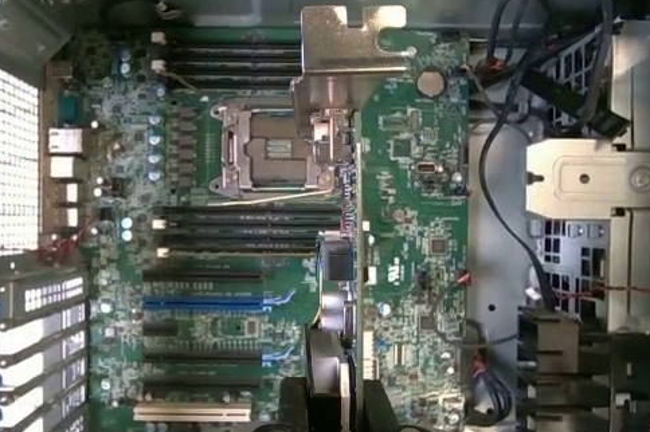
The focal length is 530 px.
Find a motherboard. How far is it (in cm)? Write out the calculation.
Pixel: (230, 243)
Endpoints: (77, 239), (465, 239)
Span in pixels = 465 - 77 = 388 px
Real span: about 29.0 cm
Depth = focal length * real span / span in pixels = 530 * 29.0 / 388 = 39.6 cm
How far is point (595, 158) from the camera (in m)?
0.319
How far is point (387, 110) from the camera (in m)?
0.397
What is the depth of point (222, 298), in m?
0.397
